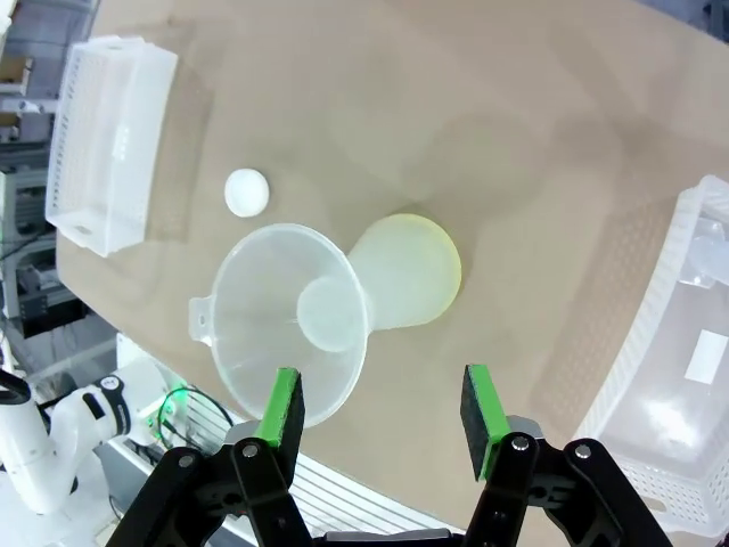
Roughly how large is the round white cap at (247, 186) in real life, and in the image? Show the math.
Actual size ≈ 5.4 cm
Opposite edges: (247, 169), (247, 217)
Size in pixels = 217 − 169 = 48 px
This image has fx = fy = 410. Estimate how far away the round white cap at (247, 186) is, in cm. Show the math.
Depth = focal length × actual size / size in pixels = 410 × 5.4 / 48 = 46.1 cm
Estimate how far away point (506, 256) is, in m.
0.36
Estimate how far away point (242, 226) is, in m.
0.46
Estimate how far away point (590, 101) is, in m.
0.30
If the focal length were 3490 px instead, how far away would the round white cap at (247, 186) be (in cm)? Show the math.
Depth = focal length × actual size / size in pixels = 3490 × 5.4 / 48 = 392.6 cm
